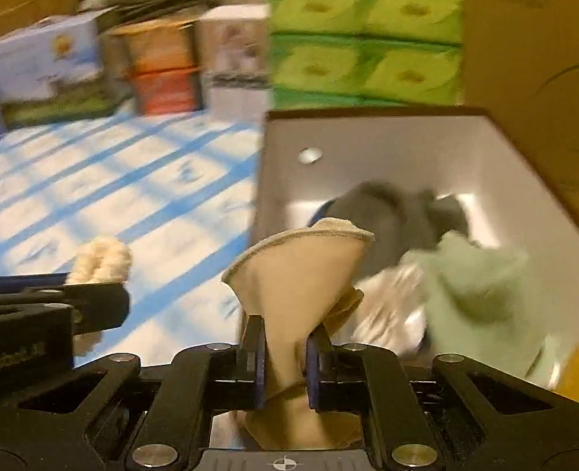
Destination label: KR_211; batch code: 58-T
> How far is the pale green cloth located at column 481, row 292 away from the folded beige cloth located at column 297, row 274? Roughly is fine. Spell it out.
nineteen centimetres
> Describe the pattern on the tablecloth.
It has crossing blue stripes on a white background.
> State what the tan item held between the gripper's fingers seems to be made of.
Fabric
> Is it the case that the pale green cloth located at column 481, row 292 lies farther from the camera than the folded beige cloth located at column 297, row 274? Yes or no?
yes
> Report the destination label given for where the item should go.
The destination label is KR_211.
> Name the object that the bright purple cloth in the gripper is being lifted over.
The cloth in the gripper is tan, not purple.
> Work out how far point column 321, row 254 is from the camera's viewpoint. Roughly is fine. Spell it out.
fourteen centimetres
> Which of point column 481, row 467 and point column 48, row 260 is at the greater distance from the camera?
point column 48, row 260
